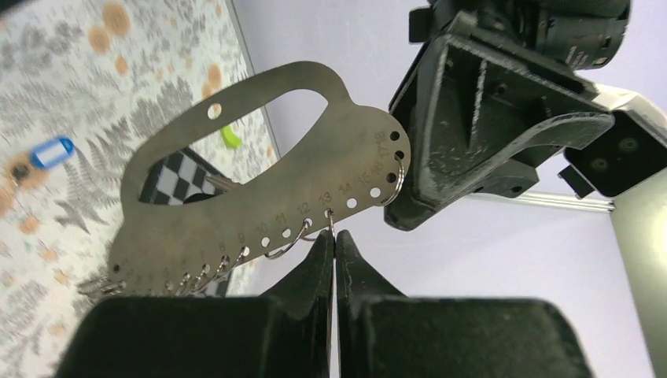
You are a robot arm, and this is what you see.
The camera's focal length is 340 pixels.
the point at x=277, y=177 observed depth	15.3 centimetres
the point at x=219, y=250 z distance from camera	16.3 centimetres
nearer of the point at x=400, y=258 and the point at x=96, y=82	the point at x=96, y=82
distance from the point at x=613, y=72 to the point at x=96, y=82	91.0 centimetres
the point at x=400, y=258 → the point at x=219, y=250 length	80.4 centimetres
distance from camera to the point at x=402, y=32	72.2 centimetres
